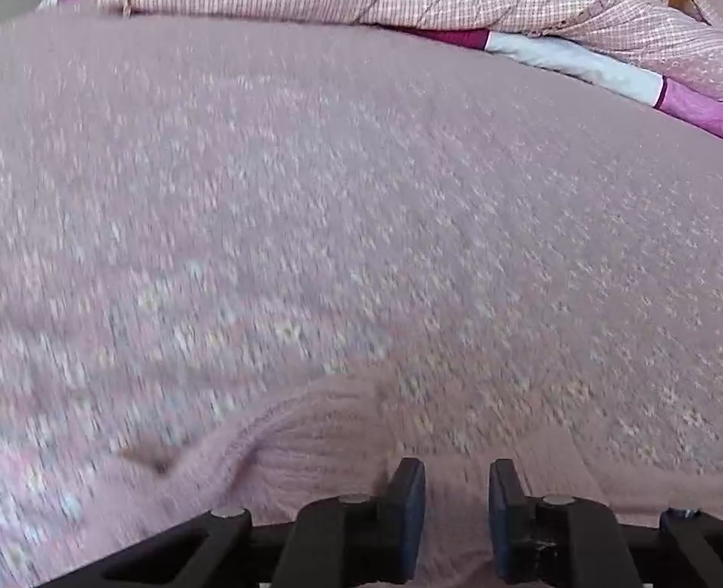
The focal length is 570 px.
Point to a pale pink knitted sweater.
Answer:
[322,440]

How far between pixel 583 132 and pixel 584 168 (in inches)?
4.63

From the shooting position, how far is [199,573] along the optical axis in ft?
0.238

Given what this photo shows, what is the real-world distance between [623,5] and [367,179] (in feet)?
2.118

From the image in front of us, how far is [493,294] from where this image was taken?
0.333 m

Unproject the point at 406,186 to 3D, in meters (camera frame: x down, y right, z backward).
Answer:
(-0.078, 0.031, -0.414)

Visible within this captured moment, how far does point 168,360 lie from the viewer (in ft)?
0.832

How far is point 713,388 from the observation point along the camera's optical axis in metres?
0.295

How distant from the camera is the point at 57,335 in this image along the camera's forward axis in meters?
0.251

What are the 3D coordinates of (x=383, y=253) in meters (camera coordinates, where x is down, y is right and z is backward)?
(-0.024, 0.013, -0.345)

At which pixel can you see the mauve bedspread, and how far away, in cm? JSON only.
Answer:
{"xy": [305, 203], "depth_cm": 37.8}

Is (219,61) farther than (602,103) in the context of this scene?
No

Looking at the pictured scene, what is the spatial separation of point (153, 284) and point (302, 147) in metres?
0.194

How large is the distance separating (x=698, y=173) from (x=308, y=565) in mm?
686

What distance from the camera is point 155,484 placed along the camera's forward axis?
0.180 metres

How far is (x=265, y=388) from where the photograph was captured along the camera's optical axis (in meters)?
0.250

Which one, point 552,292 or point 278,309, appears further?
point 552,292

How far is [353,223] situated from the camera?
1.199 feet

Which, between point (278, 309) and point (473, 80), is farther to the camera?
point (473, 80)
